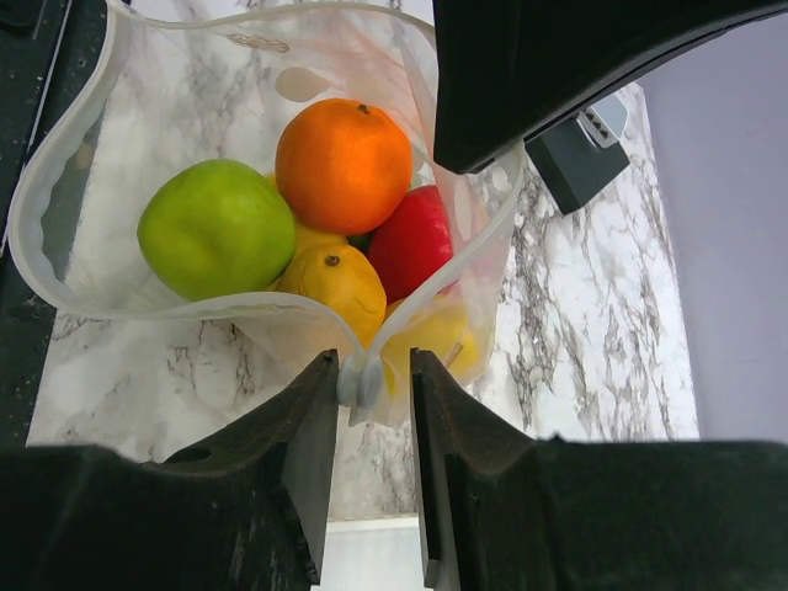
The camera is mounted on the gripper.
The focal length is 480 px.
Does the food at pixel (x=342, y=154) fit in 0.05 metres of space side to side? no
Teleop here, how wide is the green fruit at pixel (x=217, y=228) so I can set the jaws (meters)? 0.069
Find the distance between the green fruit at pixel (x=217, y=228) and the camera. [meters] 0.216
How far away does the food at pixel (x=342, y=154) sit from the point where this was shot (meters)? 0.237
